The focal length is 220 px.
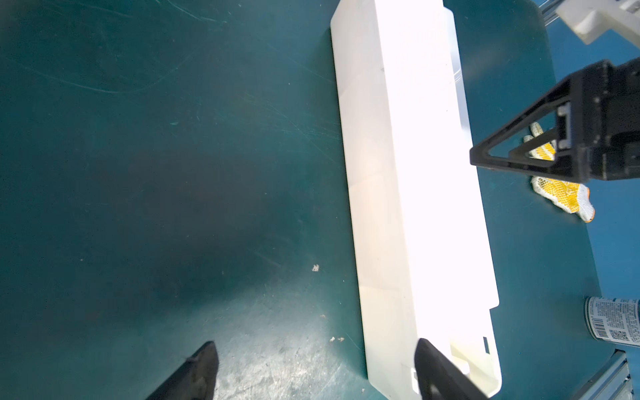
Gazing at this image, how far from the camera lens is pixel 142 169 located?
150 millimetres

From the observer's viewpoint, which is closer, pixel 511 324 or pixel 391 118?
pixel 391 118

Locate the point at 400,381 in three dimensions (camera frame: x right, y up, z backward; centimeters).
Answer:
(6.2, -11.8, -16.6)

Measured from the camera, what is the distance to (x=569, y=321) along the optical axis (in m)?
0.376

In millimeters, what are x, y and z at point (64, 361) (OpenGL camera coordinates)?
(-140, -78, -123)

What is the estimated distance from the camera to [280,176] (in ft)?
0.625

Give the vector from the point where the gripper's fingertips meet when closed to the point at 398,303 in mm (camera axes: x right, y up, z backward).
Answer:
(60, -13, -70)

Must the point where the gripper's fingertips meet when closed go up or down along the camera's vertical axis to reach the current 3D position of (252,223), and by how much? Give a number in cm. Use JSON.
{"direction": "up", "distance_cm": 4.1}

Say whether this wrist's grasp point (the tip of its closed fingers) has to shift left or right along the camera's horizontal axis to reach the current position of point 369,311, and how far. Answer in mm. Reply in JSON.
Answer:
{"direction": "right", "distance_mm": 46}

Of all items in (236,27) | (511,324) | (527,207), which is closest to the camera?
(236,27)

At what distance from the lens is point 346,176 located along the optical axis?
0.220 meters

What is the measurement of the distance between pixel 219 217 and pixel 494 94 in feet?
1.506

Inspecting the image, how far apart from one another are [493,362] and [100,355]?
0.294m

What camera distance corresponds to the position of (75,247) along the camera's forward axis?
131mm

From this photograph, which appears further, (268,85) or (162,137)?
(268,85)

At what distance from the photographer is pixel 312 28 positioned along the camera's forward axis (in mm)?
224

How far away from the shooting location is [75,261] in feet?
0.428

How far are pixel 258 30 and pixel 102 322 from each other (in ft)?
0.768

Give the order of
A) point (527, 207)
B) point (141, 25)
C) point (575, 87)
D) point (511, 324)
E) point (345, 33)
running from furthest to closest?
1. point (527, 207)
2. point (511, 324)
3. point (345, 33)
4. point (141, 25)
5. point (575, 87)

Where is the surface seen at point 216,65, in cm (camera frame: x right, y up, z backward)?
(-8.0, 10.9, -17.9)

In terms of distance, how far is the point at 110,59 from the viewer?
15.0 cm

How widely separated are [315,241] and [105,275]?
142 mm

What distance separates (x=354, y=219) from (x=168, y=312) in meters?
0.158

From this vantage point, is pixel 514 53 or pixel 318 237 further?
pixel 514 53

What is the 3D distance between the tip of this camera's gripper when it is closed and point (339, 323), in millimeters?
112

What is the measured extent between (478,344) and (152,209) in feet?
0.940

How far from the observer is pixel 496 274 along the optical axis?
304 millimetres
